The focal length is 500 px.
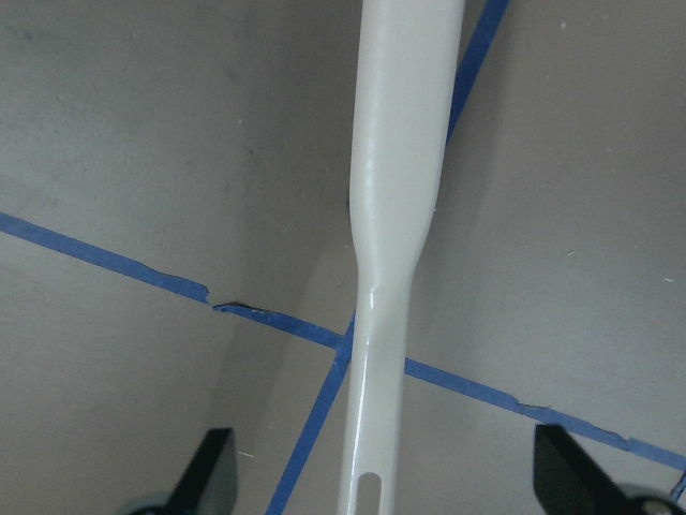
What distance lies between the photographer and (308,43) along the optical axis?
0.24 m

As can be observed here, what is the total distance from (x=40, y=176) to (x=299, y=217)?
135 millimetres

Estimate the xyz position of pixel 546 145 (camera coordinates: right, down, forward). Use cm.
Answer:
(10.2, -5.6, 25.7)

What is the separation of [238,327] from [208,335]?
18 millimetres

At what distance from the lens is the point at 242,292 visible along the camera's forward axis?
27.5cm

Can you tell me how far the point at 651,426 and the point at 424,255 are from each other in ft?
0.61

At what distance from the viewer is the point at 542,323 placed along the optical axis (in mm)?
286

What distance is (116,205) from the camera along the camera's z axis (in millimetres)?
260

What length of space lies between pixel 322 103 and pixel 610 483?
0.658 ft

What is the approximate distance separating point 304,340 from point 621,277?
18.3 cm

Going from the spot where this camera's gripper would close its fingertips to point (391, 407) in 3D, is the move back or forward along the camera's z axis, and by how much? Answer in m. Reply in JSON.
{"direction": "forward", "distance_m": 0.063}

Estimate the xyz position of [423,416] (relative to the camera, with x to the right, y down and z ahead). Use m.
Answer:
(0.045, 0.099, 0.300)

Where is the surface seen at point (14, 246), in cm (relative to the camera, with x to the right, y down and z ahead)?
(-17.9, -0.4, 26.4)

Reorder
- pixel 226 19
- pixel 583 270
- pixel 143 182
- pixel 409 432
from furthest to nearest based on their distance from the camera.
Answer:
1. pixel 409 432
2. pixel 583 270
3. pixel 143 182
4. pixel 226 19

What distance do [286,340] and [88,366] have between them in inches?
4.55

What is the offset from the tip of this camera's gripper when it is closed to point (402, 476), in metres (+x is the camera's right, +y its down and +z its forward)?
(0.023, 0.080, 0.152)

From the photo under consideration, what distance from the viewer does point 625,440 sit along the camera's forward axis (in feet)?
1.02

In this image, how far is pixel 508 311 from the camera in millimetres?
283

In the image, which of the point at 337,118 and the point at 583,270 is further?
the point at 583,270

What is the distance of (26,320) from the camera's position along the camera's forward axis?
27.6 cm

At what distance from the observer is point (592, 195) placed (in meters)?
0.27

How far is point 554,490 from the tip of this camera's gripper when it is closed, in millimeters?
52

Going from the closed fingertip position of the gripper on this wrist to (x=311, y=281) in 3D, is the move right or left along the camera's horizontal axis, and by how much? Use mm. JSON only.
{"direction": "left", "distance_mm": 32}

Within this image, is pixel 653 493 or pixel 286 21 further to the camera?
pixel 653 493

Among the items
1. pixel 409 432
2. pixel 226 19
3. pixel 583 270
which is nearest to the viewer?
pixel 226 19

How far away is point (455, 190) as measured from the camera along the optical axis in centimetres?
26.1

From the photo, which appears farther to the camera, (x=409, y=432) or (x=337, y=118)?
(x=409, y=432)
